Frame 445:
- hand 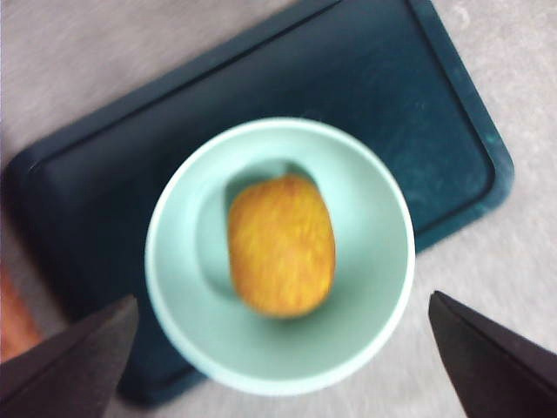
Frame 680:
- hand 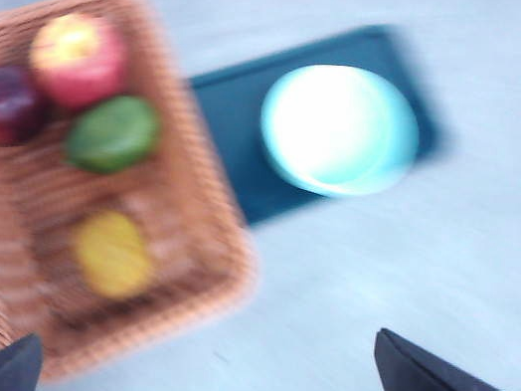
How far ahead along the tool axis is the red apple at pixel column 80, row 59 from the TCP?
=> 27.8 centimetres
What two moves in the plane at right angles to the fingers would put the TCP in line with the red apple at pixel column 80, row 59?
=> 10.4 centimetres to the left, 7.6 centimetres up
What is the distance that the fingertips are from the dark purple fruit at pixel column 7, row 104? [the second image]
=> 31.1 centimetres
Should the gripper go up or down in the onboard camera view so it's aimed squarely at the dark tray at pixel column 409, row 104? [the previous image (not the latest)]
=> up
